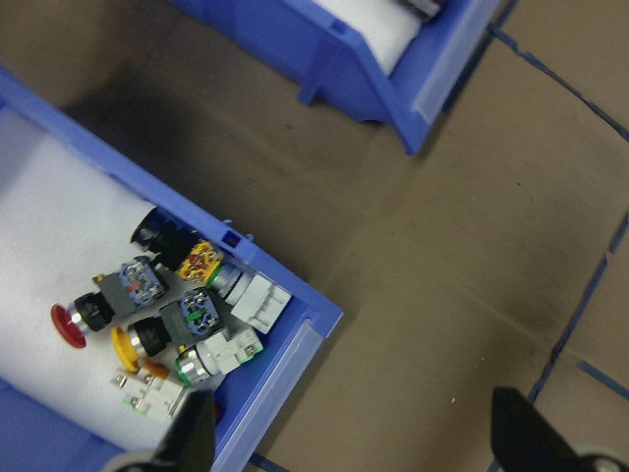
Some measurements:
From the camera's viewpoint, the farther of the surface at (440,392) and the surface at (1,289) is the surface at (440,392).
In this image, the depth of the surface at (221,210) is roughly 41 cm.
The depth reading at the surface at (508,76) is 47 cm.
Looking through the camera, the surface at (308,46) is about 33 cm away.
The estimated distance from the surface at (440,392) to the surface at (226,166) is 30 cm.
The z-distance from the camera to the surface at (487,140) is 46 cm.
